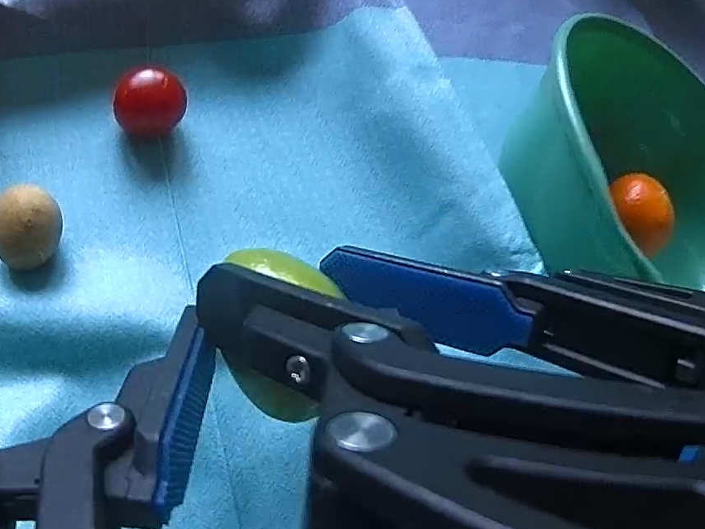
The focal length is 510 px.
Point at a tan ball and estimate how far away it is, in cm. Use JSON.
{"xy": [27, 215], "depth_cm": 14.3}
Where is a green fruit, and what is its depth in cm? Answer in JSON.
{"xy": [280, 402], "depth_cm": 10.8}
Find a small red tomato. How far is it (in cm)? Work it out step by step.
Pixel: (151, 95)
Edge pixels: (150, 66), (150, 137)
Size in the image = 137 - 66 = 71 px
True size: about 2.7 cm
Depth = focal length * true size / size in the image = 510 * 2.7 / 71 = 19.4 cm
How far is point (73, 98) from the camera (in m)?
0.190
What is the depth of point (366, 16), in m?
0.221
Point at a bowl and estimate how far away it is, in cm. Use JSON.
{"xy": [616, 107], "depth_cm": 25.6}
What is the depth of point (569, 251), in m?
0.159
